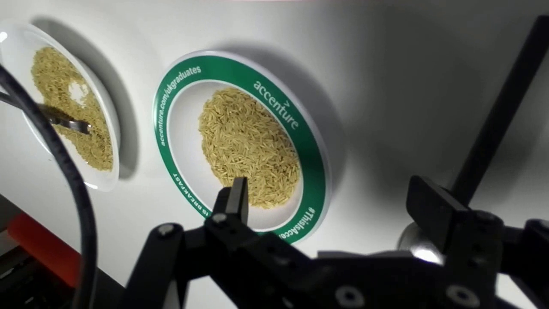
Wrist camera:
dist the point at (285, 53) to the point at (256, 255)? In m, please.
0.166

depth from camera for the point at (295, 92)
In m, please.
0.226

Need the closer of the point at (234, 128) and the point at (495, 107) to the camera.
point at (495, 107)

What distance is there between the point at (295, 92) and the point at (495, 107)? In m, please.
0.125

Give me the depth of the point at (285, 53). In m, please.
0.217

